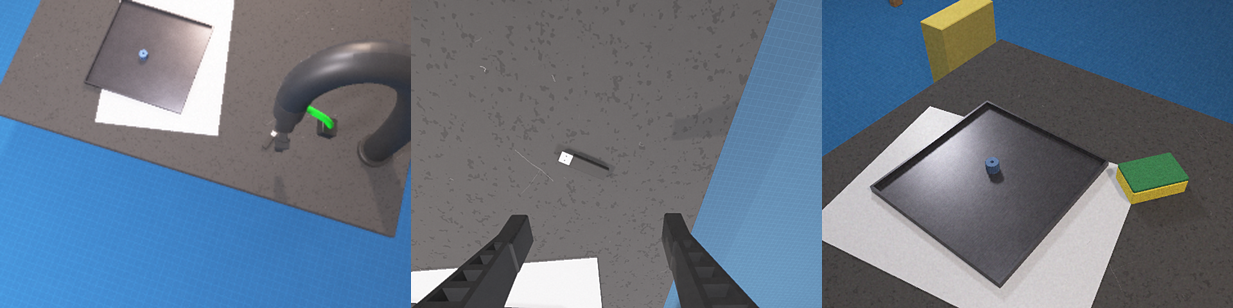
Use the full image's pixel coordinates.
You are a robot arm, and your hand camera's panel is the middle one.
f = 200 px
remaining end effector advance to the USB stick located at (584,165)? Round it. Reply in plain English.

About 0.11 m along the axis.

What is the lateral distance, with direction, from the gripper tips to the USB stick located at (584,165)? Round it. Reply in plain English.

My estimate is 0.02 m to the left.

